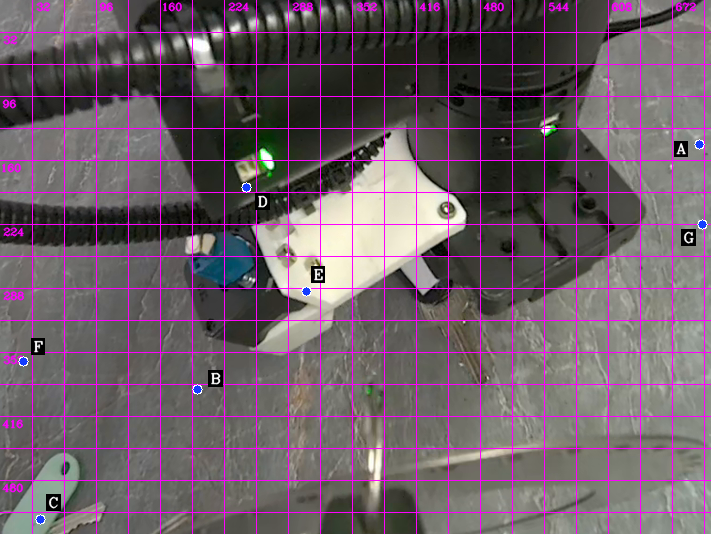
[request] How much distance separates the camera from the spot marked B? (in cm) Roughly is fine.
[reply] 34 cm
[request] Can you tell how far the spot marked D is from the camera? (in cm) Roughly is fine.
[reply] 12 cm
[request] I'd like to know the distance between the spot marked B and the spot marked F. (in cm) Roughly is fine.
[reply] 12 cm
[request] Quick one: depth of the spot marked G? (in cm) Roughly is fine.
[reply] 30 cm
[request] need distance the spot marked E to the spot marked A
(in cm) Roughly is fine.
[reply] 24 cm
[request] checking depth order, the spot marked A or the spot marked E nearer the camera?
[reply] The spot marked E
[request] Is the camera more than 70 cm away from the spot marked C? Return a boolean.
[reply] False
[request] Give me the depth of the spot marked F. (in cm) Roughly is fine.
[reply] 38 cm
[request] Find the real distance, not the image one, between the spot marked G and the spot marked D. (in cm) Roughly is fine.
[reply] 26 cm
